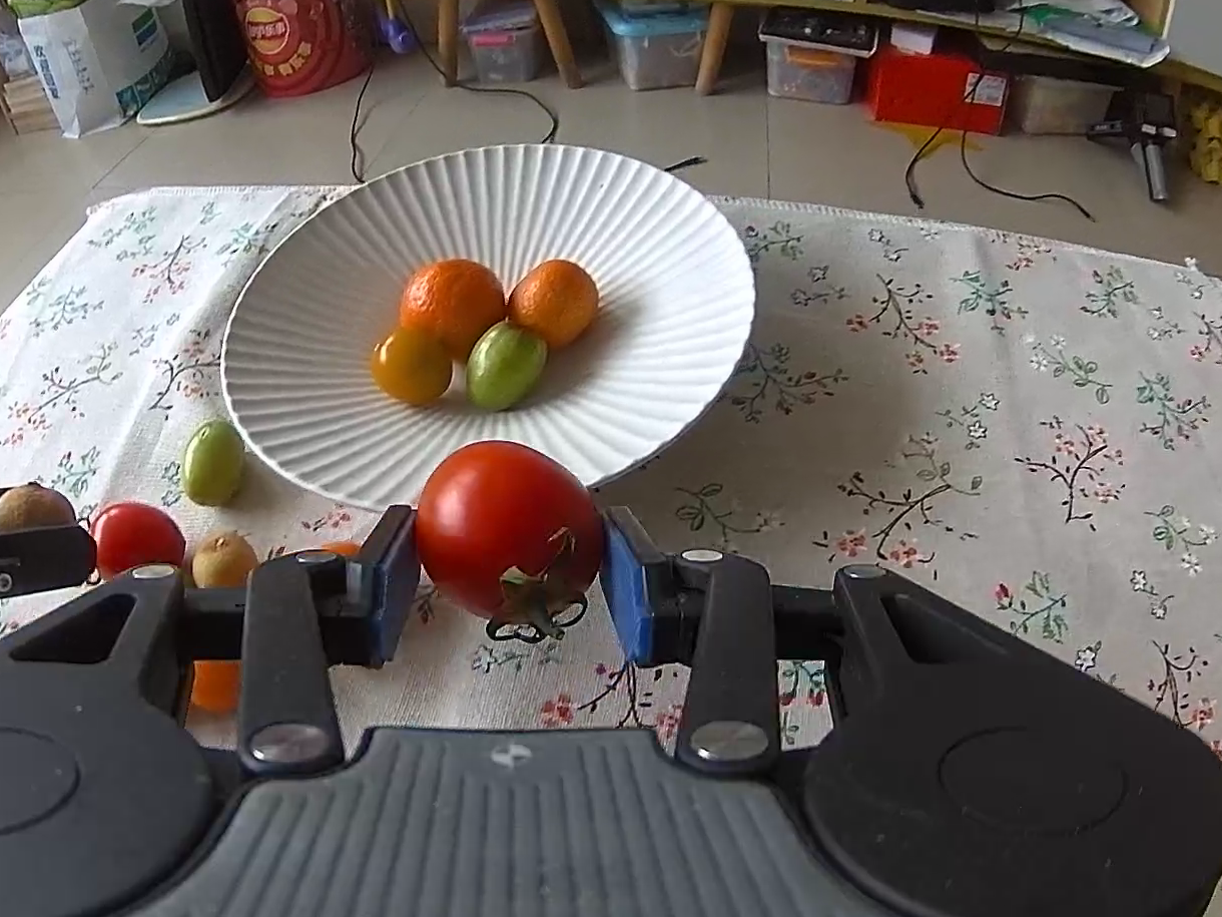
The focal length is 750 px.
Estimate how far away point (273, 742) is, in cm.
5.6
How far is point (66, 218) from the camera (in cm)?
117.9
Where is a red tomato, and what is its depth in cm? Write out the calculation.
Pixel: (510, 528)
Opposite edges: (427, 482), (589, 586)
Apparent span = sqrt((589 - 427)^2 + (586 - 482)^2) = 193 px
Actual span: about 3.4 cm
Distance from the camera = focal length * actual span / apparent span = 750 * 3.4 / 193 = 13.2 cm
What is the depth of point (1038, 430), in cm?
25.0
